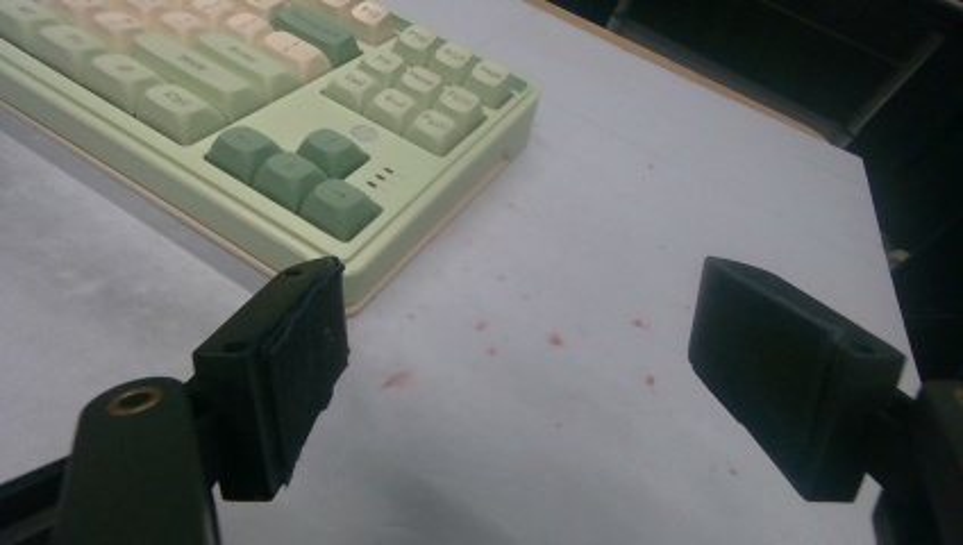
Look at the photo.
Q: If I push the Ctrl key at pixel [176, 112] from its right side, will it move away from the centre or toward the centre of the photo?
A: Away from the centre.
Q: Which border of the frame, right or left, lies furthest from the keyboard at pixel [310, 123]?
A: Right.
